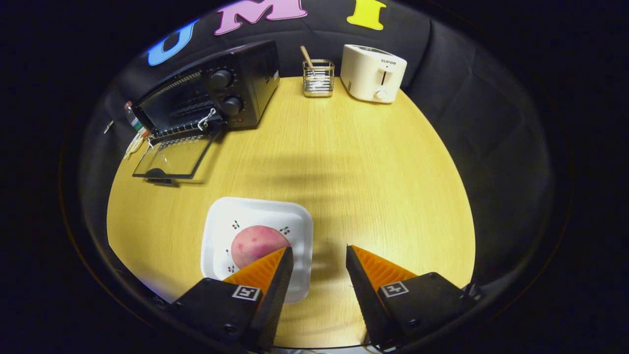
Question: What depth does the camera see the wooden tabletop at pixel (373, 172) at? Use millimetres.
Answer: 249 mm

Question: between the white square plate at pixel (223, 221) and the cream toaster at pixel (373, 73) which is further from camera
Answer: The cream toaster

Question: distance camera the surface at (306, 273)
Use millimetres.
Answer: 167 mm

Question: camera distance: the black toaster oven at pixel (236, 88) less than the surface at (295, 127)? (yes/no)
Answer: Yes

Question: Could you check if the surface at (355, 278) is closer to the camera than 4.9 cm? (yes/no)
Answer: No

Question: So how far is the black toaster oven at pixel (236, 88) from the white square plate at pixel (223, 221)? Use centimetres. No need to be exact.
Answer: 24 cm

